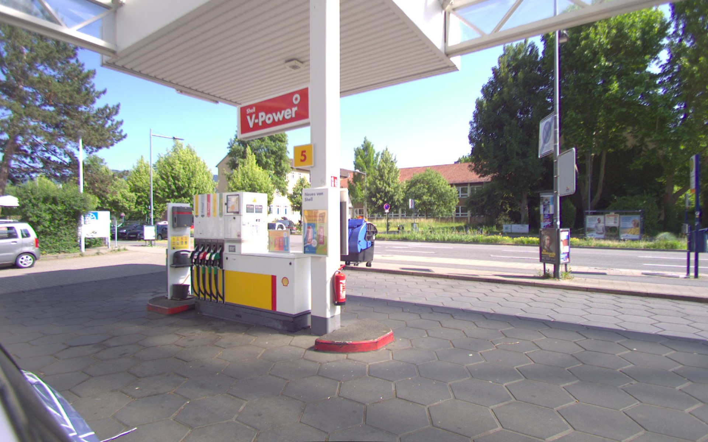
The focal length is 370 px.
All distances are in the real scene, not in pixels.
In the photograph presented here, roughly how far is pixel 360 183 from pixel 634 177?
34.2 meters

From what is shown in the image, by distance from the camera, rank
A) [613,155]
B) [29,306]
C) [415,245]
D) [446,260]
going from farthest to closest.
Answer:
[613,155]
[415,245]
[446,260]
[29,306]

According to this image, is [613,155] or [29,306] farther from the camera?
[613,155]

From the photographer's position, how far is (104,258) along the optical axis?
16281 mm

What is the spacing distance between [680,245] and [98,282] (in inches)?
1009

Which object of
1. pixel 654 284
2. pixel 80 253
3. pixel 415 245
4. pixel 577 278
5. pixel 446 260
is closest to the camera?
pixel 654 284

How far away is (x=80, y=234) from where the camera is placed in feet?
56.5

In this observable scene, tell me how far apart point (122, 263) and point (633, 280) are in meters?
16.5

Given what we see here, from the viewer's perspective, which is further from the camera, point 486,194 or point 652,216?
point 486,194

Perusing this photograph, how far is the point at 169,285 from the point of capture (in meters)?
9.22

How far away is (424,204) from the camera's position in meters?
56.3

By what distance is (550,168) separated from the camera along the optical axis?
42.7 meters

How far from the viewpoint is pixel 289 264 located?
16.1 ft

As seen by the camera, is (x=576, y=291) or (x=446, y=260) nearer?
(x=576, y=291)

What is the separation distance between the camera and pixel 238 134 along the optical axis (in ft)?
18.9

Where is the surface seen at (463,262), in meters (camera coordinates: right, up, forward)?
(4.51, -1.64, 14.41)

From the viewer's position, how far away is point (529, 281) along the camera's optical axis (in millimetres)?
8288

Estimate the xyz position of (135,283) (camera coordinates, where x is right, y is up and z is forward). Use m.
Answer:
(-5.47, -1.60, 9.44)

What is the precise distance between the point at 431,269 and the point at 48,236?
16.5 m

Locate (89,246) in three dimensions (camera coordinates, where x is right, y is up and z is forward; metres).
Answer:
(-14.01, -1.44, 19.90)

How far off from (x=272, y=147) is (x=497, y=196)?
37886 millimetres

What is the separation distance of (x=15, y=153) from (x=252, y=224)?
25686mm

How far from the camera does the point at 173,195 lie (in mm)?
30766
